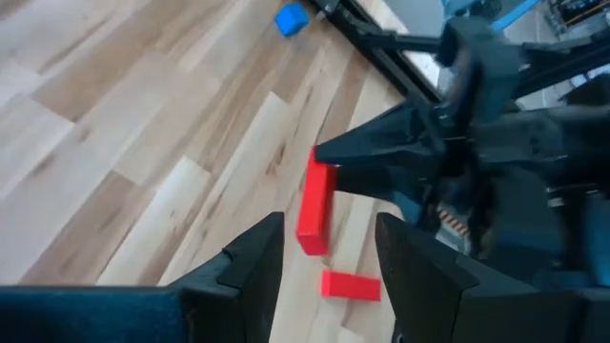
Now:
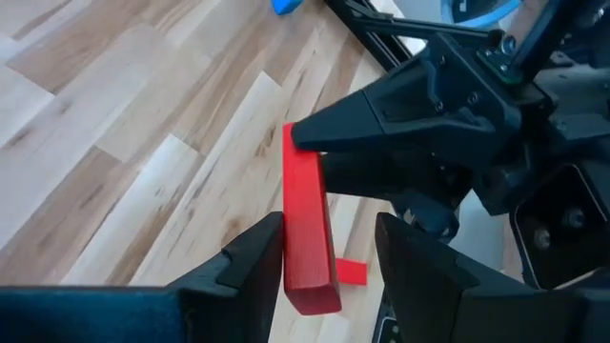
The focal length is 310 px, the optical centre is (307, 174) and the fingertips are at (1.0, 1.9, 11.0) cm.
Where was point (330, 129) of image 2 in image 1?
[341, 149]
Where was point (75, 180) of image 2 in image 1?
[94, 204]
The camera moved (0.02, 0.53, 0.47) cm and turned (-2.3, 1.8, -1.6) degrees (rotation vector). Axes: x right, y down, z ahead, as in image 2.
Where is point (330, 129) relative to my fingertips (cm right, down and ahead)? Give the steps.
In image 1: (341, 149)
Lens distortion: small
With the camera's turn undone = (341, 149) rotated by (2.3, -1.8, 1.6) degrees = (332, 137)
Parallax in y = 137 − 129 = 8 px, too small to triangulate
Depth ≈ 12.9 cm
Right of the camera = (x − centre x) × depth / focal length = (330 − 307) × 12.9 / 310 = 1.0 cm
Down from the camera = (y − centre y) × depth / focal length = (129 − 174) × 12.9 / 310 = -1.9 cm
From the fingertips = (right, down, depth) − fingertips = (1.0, -1.9, 12.9) − (1.0, 1.9, 11.0) = (0.0, -3.8, 1.9) cm
Between the fingers? no
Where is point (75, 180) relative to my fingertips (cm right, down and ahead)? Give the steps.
In image 1: (94, 204)
Lens distortion: small
With the camera's turn undone = (94, 204) rotated by (2.3, -1.8, 1.6) degrees = (79, 186)
Parallax in y = 186 − 180 = 6 px, too small to triangulate
Depth ≈ 25.6 cm
Right of the camera ≈ -19.4 cm
Down from the camera ≈ 0.5 cm
From the fingertips = (right, down, depth) − fingertips = (-19.4, 0.5, 25.6) − (1.0, 1.9, 11.0) = (-20.4, -1.4, 14.6) cm
Between the fingers? no
